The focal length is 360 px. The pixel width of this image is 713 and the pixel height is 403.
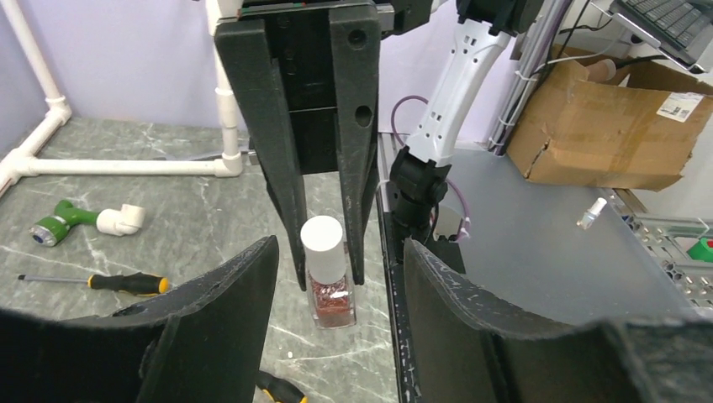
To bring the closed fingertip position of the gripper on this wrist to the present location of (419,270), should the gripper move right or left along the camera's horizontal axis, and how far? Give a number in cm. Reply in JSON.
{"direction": "right", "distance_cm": 2.5}

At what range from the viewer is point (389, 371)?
18.02 inches

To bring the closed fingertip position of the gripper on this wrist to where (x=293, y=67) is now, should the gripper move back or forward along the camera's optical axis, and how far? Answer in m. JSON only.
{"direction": "forward", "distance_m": 0.023}

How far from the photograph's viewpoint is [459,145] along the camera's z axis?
0.871 m

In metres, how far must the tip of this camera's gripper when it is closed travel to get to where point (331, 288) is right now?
0.021

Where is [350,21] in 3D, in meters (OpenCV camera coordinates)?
(-0.002, -0.074, 0.146)

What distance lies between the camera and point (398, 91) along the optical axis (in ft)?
2.620

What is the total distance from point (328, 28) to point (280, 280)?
43.5 centimetres

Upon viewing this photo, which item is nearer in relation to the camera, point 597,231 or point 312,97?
point 312,97

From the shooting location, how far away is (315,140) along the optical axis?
20.7cm

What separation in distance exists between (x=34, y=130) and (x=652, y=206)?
4.402 ft

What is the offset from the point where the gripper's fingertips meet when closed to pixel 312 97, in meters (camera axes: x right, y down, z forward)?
(-0.016, -0.072, 0.037)

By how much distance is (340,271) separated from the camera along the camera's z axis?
15.1 cm

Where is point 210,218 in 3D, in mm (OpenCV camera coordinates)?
(-244, 25, 610)

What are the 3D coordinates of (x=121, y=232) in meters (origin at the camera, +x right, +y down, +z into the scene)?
(-0.356, 0.044, 0.547)

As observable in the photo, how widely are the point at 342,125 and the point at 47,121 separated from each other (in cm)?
82.8

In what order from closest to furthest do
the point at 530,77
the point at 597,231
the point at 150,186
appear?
1. the point at 150,186
2. the point at 597,231
3. the point at 530,77

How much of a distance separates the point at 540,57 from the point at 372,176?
2.249ft

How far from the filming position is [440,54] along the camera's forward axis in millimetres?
748

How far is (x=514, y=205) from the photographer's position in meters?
0.727

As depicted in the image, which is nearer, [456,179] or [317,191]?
[317,191]

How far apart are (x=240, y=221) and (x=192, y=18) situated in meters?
0.401

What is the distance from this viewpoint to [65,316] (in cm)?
45.9

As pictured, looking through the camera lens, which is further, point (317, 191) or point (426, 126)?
point (317, 191)

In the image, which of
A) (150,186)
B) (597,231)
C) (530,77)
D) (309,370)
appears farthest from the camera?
(530,77)

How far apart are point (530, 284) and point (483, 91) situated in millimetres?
447

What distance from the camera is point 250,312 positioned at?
109 millimetres
